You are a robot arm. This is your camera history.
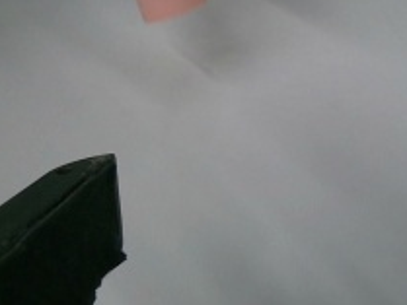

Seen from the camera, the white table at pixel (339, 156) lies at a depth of 17 centimetres.
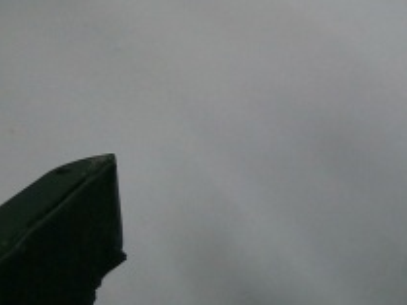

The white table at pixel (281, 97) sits 17 centimetres from the camera.
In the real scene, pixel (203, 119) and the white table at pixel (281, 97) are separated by 3 centimetres, point to point.
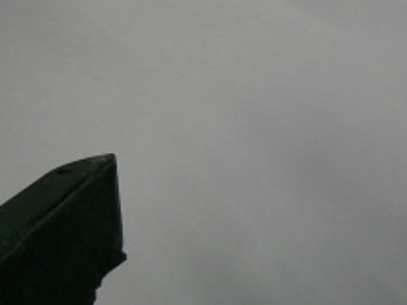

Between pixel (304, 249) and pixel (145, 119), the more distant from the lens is pixel (145, 119).
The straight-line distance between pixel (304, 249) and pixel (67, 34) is 18 centimetres.
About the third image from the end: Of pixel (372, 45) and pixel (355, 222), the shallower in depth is pixel (355, 222).
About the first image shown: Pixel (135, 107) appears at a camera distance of 21 centimetres.
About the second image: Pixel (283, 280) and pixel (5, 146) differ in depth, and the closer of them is pixel (283, 280).
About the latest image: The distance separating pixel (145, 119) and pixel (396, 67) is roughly 12 centimetres.
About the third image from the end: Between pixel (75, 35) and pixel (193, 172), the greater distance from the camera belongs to pixel (75, 35).
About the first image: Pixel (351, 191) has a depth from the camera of 16 centimetres.
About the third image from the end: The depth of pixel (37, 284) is 7 centimetres.
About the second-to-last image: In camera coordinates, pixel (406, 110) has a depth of 15 centimetres.
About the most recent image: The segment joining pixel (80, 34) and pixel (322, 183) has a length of 16 centimetres.
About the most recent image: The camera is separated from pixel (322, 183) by 15 centimetres.
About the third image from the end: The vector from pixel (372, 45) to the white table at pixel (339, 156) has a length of 7 centimetres.
